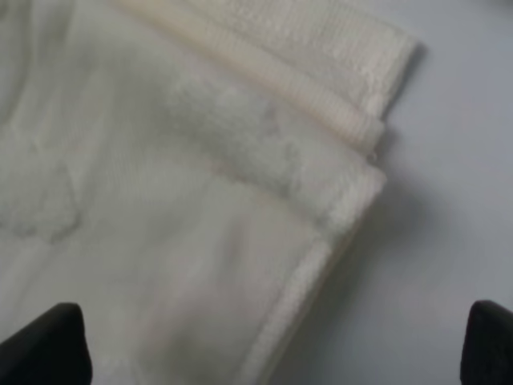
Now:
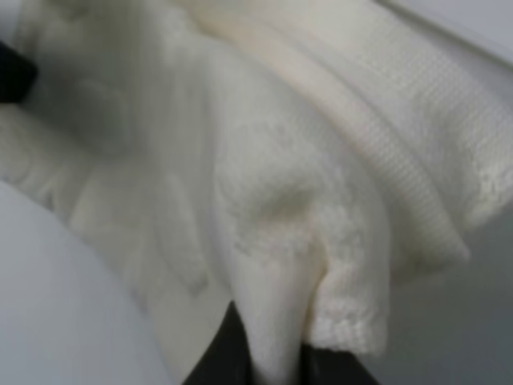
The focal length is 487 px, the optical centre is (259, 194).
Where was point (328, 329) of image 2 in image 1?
moved
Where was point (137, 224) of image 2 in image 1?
out of view
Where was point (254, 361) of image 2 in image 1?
moved
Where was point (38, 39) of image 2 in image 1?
out of view
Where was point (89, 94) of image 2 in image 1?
out of view
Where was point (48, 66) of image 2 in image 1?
out of view
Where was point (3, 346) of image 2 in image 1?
out of view
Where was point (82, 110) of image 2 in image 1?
out of view
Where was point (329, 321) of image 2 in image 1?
moved
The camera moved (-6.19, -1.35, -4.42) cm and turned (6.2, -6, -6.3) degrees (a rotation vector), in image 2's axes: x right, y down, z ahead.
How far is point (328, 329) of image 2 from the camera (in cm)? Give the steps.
In image 1: it moved, so can't triangulate
Depth by eye ~ 9.3 cm
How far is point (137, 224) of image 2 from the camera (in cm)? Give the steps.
In image 1: out of view, so can't triangulate
Depth by eye ~ 20.4 cm
